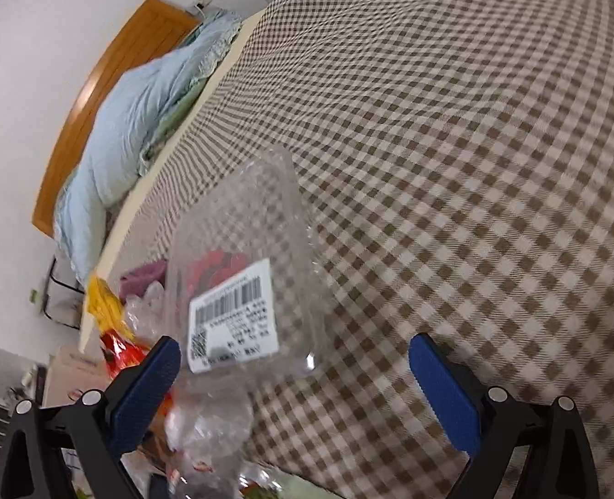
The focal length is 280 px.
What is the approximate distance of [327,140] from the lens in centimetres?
21.1

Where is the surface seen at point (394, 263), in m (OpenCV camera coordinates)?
(0.045, 0.007, 0.141)

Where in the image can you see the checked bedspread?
[480, 158]

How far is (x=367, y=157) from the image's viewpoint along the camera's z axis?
178 mm

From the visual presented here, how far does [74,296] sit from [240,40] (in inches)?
73.86

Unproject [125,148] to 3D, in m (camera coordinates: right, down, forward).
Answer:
(-0.664, -0.378, 0.838)

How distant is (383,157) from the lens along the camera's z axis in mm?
169

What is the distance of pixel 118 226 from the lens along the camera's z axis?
102.8cm

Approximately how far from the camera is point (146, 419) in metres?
0.067

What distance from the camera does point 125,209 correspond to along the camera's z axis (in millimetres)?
1018

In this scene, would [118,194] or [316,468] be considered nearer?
[316,468]

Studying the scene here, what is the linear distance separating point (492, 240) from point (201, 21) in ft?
6.339

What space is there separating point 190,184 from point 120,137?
70.4cm

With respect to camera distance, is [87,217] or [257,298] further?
[87,217]

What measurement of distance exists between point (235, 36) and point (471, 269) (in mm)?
1170

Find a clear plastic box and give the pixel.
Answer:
(246, 264)

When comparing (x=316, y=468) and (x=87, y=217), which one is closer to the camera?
(x=316, y=468)

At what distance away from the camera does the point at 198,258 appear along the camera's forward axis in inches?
6.46

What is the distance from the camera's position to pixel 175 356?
98mm
